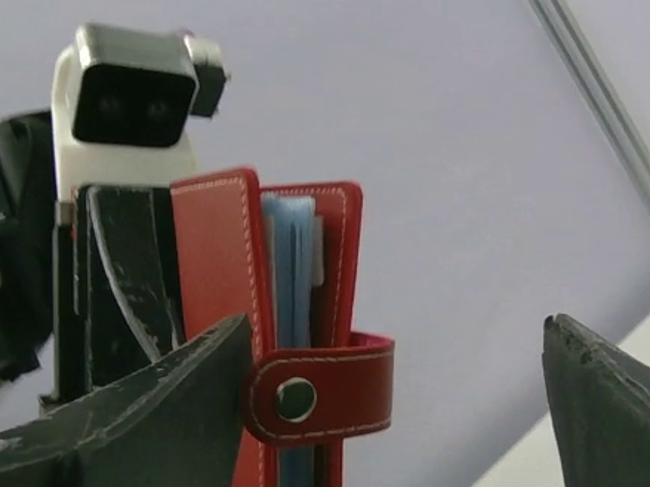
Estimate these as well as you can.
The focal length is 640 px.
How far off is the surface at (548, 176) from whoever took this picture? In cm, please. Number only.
84.6
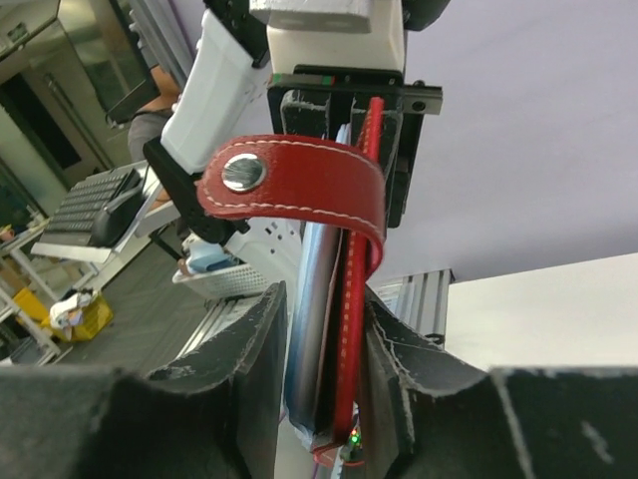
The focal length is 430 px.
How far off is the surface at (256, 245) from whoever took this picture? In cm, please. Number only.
46.2
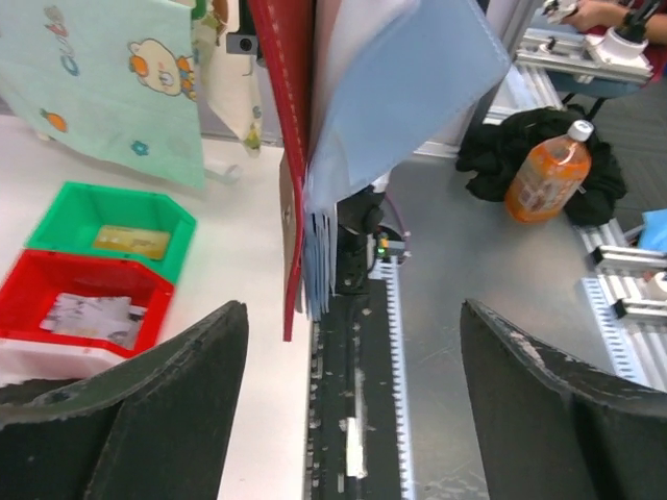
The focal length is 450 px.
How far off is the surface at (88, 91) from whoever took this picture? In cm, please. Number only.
62.2
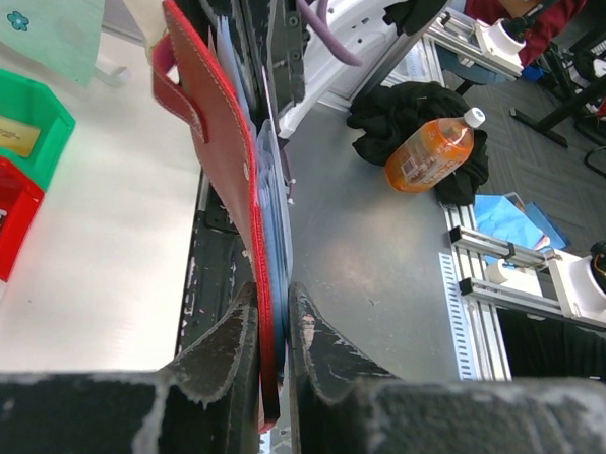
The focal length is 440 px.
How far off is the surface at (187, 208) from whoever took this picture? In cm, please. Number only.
63.5
